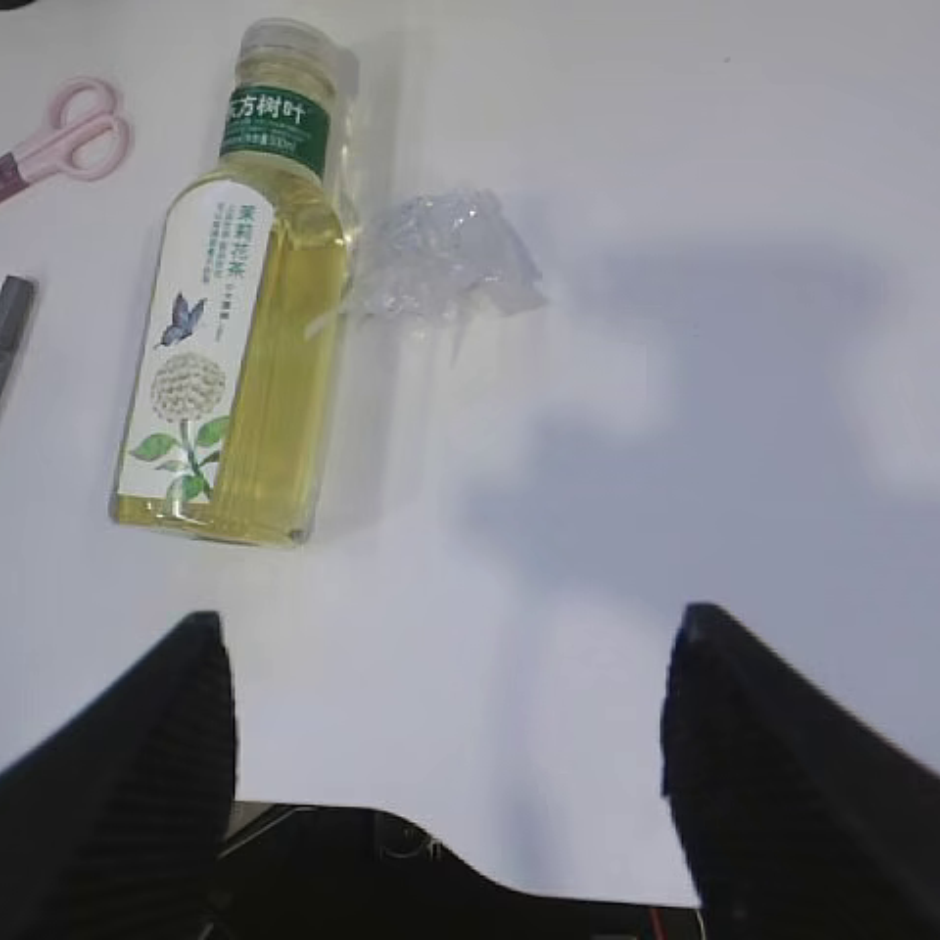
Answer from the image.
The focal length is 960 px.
Input: vector from the fingertips to the bottle, camera axes (x right, y down, z forward), in millimeters?
Output: (-75, -60, 214)
Input: Relative to the gripper's fingertips, what are the x, y and z of the pink scissors? Camera axes x right, y down, z forward; units millimeters.
Output: (-201, -154, 331)
